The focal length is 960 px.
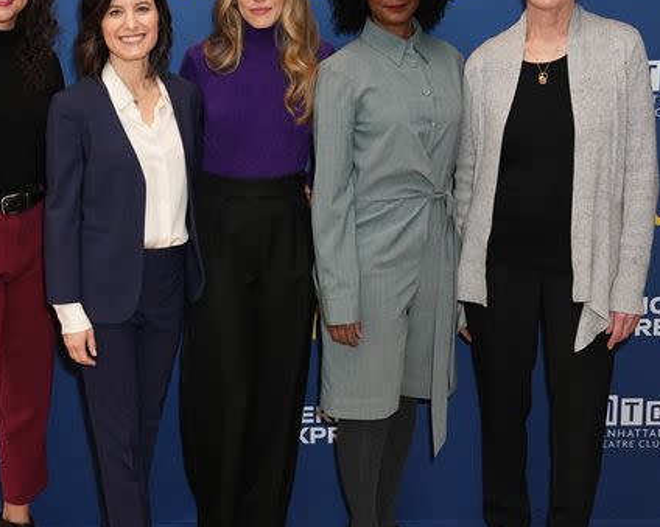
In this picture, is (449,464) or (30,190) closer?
(30,190)

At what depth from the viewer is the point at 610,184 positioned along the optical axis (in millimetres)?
2318

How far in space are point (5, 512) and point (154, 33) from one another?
1.46 metres

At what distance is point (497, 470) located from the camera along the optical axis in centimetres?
270

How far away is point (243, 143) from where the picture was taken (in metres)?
2.33

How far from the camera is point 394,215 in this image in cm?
234

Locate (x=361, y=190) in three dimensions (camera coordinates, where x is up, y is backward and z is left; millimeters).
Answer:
(176, -2327, -77)

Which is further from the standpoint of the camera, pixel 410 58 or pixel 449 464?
pixel 449 464

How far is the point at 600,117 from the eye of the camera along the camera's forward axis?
2292 millimetres

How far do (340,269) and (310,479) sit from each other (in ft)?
3.10

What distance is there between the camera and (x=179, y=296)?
2368 millimetres

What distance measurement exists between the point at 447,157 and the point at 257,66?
51cm

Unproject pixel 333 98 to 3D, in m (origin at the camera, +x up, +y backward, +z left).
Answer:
(0.38, -2.24, -0.01)

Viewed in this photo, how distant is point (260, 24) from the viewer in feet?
7.44

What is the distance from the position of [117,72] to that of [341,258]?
69 cm

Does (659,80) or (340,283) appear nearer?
(340,283)

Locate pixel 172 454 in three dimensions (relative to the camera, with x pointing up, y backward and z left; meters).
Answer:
(-0.59, -2.93, 0.48)

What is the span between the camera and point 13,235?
2.24 metres

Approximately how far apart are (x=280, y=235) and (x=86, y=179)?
50cm

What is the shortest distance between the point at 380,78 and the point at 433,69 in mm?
156

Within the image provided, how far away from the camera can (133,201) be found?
2.18m
